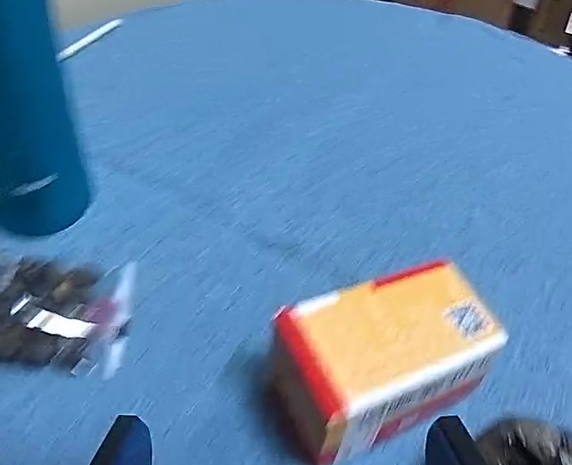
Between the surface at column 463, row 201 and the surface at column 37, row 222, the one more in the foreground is the surface at column 37, row 222.
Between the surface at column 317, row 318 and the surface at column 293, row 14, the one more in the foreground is the surface at column 317, row 318.
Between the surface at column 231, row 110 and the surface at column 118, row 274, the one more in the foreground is the surface at column 118, row 274.
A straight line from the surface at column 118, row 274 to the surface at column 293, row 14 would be 366 mm long.
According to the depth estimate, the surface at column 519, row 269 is 275 mm from the camera.
